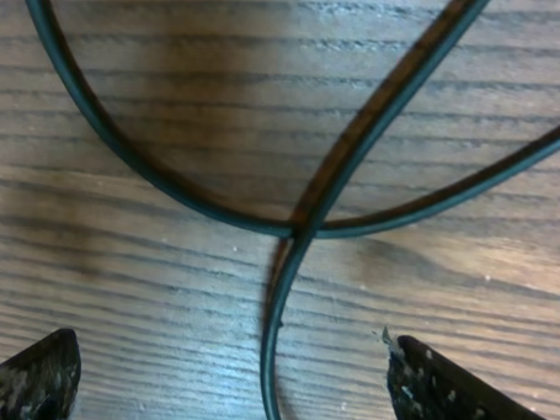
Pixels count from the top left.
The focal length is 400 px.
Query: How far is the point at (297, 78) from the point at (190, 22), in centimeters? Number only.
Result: 2.7
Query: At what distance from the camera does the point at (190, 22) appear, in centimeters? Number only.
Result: 8.8
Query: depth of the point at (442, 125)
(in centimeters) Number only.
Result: 10.1
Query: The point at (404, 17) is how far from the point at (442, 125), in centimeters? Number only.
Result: 2.7
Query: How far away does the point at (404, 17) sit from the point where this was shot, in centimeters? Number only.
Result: 9.2
